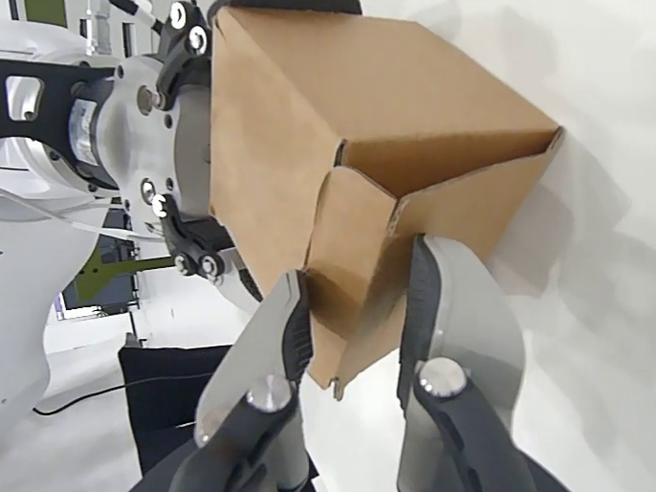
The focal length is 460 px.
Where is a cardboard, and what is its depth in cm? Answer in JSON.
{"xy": [358, 136], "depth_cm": 10.3}
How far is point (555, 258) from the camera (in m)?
0.147
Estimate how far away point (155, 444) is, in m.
0.719
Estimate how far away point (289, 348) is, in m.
0.105
